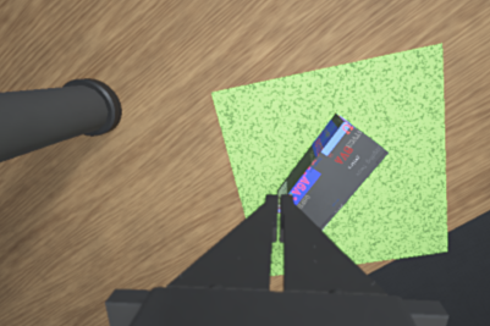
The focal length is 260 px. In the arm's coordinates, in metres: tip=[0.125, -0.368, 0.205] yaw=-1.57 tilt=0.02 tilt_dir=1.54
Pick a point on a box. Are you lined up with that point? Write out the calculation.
Box: pixel (332, 170)
Where the gripper would land: (285, 117)
Gap right in the picture ≈ 0.070 m
Gap up in the picture ≈ -0.060 m
Picture right, in the arm's axes = (cos(yaw), sin(yaw)) = (cos(-1.57), sin(-1.57)) = (0.001, -1.000)
Picture up, in the arm's axes = (-sin(yaw), cos(yaw)) = (1.000, 0.001)
Move = gap right · picture right + gap up · picture up = 0.070 · (0.001, -1.000) + (-0.060) · (1.000, 0.001) = (-0.060, -0.070) m
Goal = tip + move = (0.125, -0.368) + (-0.060, -0.070) = (0.065, -0.438) m
Length of the move = √((-0.060)² + (-0.070)²) = 0.092 m
Lined up (within 0.02 m)? 0.092 ≥ 0.02, so no
